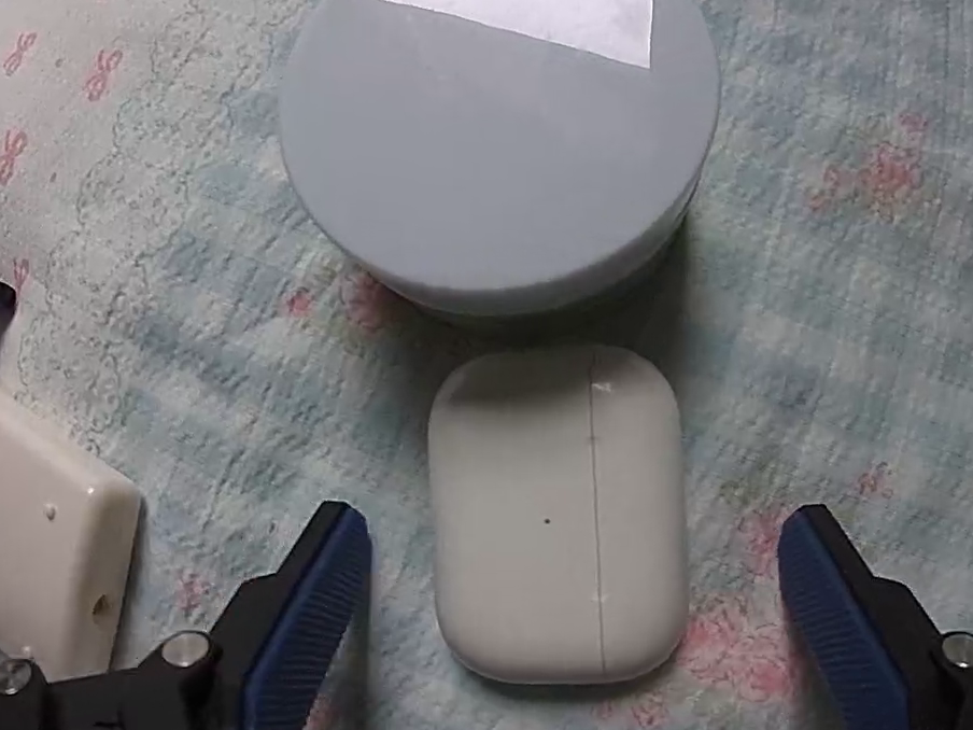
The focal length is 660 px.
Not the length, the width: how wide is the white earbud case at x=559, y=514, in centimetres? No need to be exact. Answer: 4 cm
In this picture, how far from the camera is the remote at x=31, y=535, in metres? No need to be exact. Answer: 0.10 m
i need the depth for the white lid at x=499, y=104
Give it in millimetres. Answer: 88 mm
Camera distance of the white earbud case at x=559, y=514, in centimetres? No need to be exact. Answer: 10 cm
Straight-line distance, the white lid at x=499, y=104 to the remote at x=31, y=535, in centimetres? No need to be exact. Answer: 13 cm
